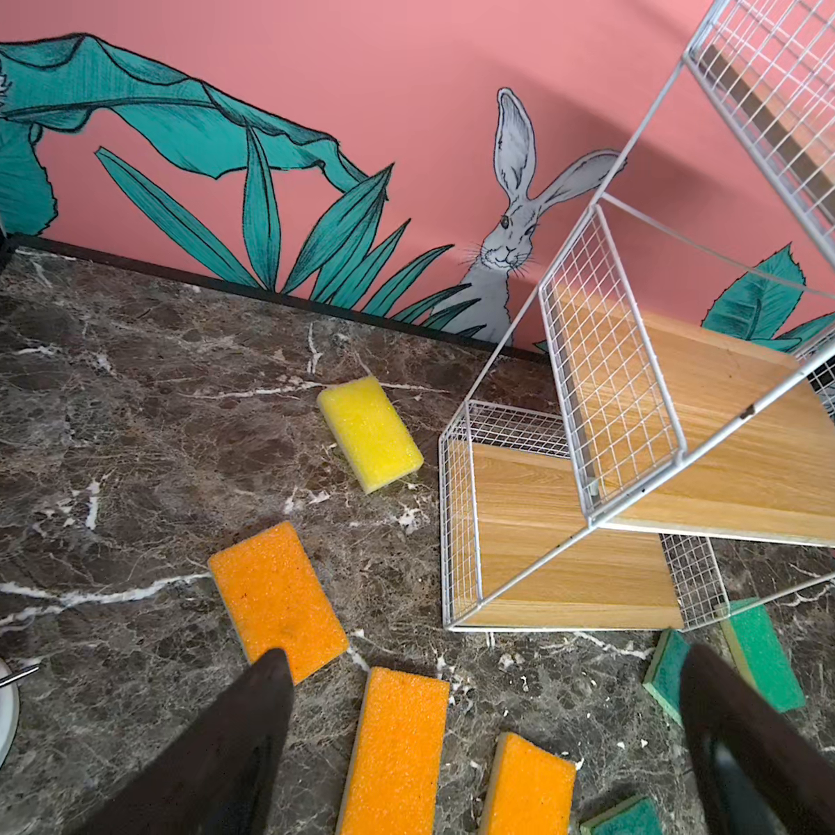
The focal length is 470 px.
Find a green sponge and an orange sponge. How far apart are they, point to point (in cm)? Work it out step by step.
Green sponge: at (656, 680), depth ≈ 49.2 cm
Orange sponge: at (280, 610), depth ≈ 38.1 cm
Difference across the image ≈ 36.5 cm
Depth difference = 49.2 − 38.1 = 11.1 cm
Total distance = √(difference across the image² + depth difference²) = √(36.5² + 11.1²) = 38.2 cm
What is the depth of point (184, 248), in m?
0.53
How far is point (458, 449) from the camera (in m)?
0.55
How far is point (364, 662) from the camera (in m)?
0.41
